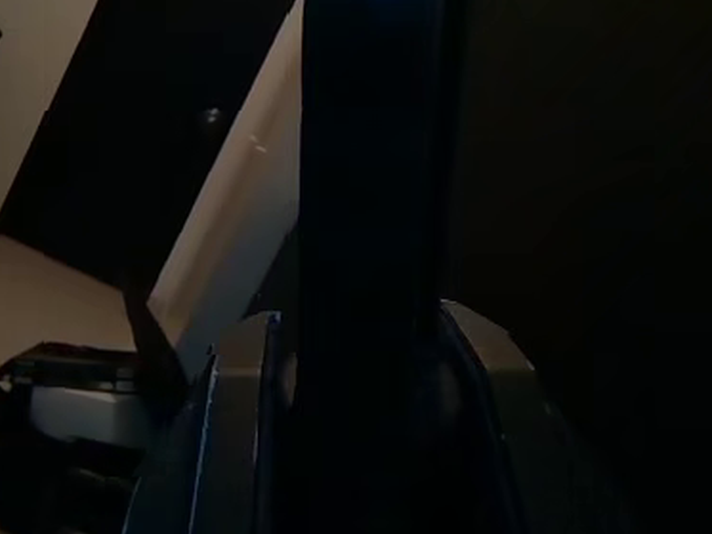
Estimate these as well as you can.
Operator: Where along the depth axis is the point at (531, 449), counting from the camera?
Robot: 78 mm.
Operator: Report the depth value at the point at (193, 496).
Robot: 72 mm.
Operator: Judge whether the point at (189, 525) lies more than 30 mm away from the camera. Write 1 for yes and 0 for no.
Robot: 1
